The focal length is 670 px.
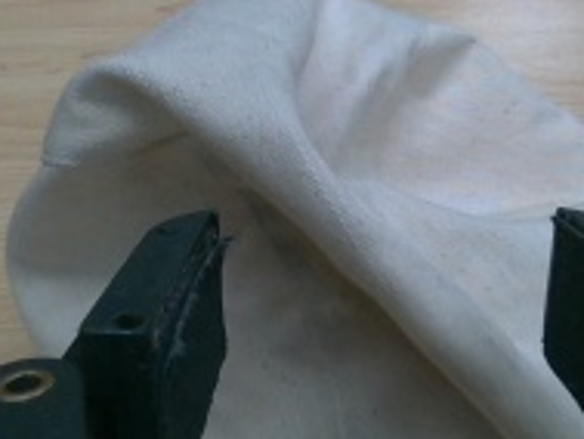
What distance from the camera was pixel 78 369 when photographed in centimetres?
7.0

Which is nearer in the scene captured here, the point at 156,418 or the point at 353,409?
the point at 156,418

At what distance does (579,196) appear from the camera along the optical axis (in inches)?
9.64

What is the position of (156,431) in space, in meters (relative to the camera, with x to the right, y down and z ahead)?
(-0.014, 0.023, 0.072)

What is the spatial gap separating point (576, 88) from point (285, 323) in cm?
17.4

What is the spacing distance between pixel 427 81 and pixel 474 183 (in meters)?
0.05

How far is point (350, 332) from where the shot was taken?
209 mm

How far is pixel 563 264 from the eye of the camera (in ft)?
0.32

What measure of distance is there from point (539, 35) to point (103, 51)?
7.74 inches

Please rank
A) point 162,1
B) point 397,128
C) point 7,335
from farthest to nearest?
point 162,1
point 397,128
point 7,335

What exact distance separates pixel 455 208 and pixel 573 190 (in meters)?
0.05

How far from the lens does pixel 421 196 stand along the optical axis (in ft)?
0.79

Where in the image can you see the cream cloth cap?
(403,316)

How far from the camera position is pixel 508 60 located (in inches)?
11.68

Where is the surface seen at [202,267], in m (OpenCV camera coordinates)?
(-0.012, 0.006, 0.091)

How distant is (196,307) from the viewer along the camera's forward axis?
8.6 cm

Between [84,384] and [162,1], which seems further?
[162,1]

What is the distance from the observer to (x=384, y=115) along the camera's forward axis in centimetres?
25.2
